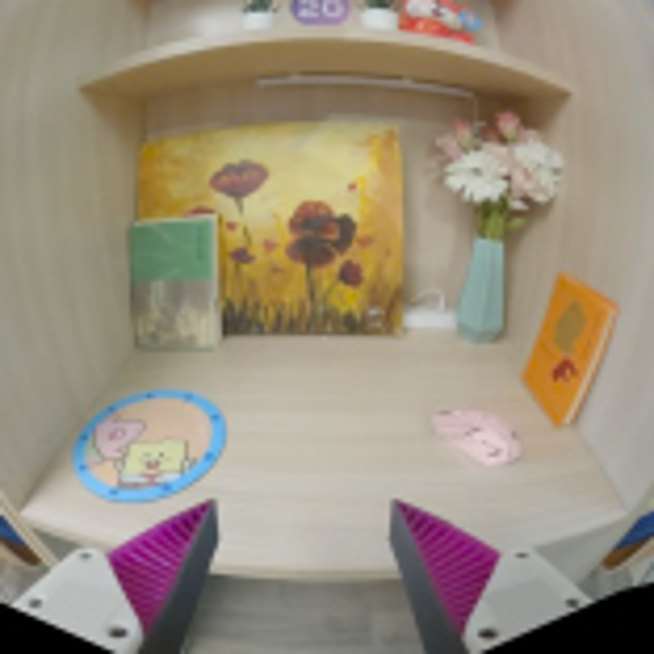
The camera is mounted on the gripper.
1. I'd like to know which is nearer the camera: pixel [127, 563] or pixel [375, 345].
pixel [127, 563]
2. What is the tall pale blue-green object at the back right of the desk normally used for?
Holding flowers
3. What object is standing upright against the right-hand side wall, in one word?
Book
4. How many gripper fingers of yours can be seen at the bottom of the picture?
There are two gripper fingers.
